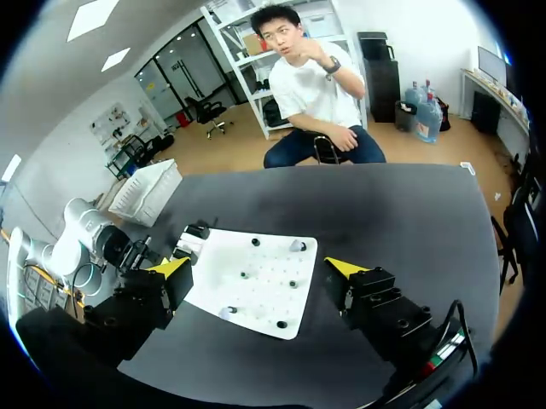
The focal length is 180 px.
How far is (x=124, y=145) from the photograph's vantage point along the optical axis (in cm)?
280.5

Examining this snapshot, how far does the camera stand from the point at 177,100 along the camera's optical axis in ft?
12.271

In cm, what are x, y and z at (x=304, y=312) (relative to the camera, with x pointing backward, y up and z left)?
(-20.6, -15.4, -5.7)

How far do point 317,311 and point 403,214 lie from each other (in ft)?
0.672

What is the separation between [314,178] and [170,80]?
4.794m

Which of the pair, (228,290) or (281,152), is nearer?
(228,290)

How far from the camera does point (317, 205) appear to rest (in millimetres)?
316

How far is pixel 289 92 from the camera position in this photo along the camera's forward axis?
0.760 metres

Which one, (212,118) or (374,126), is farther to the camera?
(212,118)

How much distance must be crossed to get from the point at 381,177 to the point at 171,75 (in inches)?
190.78

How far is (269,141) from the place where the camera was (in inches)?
80.67

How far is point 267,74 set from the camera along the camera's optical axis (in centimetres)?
175.9

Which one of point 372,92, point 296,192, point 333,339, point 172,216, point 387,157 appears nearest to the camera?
point 333,339

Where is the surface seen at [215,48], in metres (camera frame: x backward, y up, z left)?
(-2.710, 3.142, 0.998)

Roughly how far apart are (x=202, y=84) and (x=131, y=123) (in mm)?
1996

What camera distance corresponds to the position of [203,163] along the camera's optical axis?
7.651ft

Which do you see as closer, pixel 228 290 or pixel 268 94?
pixel 228 290

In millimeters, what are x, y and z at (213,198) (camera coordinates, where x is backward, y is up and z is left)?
(-448, 2, 125)

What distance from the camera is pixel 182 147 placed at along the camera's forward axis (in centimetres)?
318.4

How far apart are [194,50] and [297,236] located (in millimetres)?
4434

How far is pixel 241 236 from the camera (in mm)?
326

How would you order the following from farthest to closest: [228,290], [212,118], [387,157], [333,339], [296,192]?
[212,118] > [387,157] > [296,192] > [228,290] > [333,339]

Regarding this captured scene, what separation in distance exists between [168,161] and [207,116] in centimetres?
229.1
